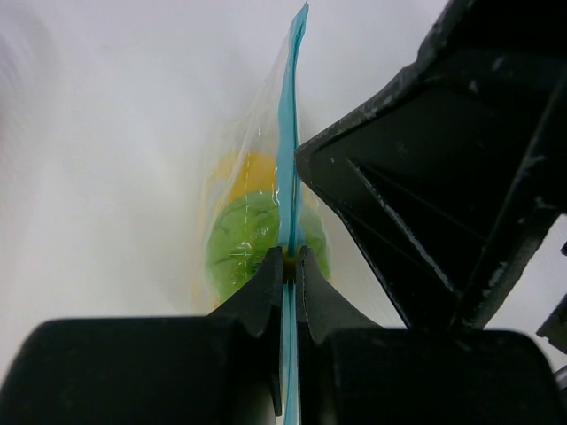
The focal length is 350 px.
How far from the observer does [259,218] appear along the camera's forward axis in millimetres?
155

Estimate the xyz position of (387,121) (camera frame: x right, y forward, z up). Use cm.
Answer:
(2.2, 7.6, 2.0)

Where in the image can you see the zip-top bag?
(232, 190)

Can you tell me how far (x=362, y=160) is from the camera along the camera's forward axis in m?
0.090

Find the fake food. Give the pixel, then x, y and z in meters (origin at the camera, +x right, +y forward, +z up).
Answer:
[239, 243], at (-0.022, 0.156, -0.014)

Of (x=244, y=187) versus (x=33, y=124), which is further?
(x=33, y=124)

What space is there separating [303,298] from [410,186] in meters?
0.039

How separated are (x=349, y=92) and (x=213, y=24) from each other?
0.143m

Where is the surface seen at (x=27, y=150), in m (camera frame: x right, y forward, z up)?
(-0.240, 0.315, 0.057)

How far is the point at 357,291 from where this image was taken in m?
0.295

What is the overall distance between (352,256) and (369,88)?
5.94 inches

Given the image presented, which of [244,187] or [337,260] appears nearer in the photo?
[244,187]

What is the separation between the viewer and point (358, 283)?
0.295 m

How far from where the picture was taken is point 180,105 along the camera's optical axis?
0.315 metres

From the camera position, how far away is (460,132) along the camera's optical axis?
0.063 m

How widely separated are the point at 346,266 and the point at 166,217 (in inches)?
6.43

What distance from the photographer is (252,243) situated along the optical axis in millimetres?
155

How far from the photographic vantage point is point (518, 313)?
290 mm

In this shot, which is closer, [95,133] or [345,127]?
[345,127]
